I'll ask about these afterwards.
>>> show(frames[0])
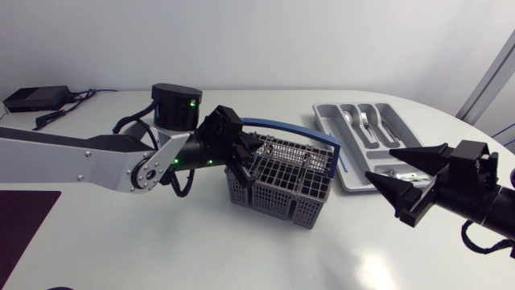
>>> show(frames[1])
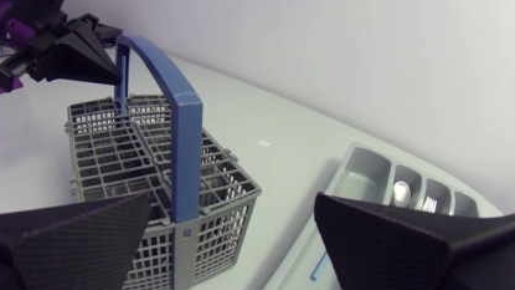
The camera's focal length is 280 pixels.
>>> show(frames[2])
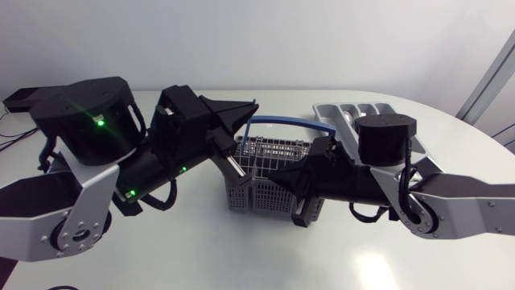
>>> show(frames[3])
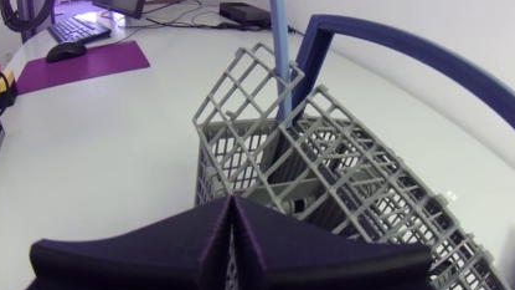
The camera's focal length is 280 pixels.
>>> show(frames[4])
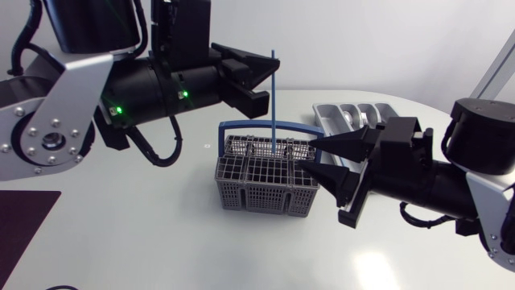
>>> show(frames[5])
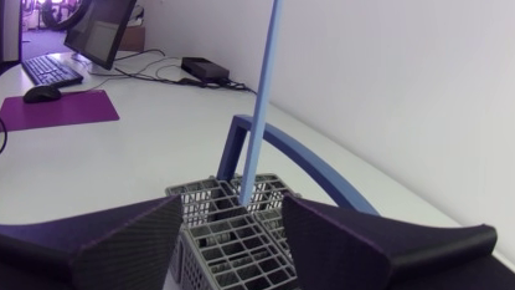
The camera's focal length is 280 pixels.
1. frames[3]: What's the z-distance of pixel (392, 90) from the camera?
~65.0 centimeters
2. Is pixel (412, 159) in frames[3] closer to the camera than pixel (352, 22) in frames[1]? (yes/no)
Yes
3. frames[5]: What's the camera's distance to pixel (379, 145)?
~74.0 centimeters
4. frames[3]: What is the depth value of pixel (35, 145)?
~33.8 centimeters
